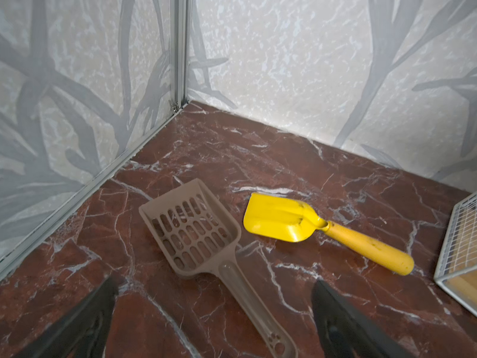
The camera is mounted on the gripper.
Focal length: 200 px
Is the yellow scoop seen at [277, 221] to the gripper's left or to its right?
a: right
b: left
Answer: a
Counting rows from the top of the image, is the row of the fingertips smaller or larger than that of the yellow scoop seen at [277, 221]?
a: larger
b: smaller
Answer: a
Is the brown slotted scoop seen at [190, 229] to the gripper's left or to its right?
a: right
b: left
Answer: b
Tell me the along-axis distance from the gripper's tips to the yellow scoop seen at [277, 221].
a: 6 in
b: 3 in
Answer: a
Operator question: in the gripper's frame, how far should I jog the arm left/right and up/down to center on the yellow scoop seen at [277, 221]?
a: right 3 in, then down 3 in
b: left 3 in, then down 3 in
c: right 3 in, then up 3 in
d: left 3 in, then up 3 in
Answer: a
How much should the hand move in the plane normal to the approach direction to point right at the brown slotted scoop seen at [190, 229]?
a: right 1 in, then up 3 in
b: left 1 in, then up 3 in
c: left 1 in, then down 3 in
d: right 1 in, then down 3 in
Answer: c
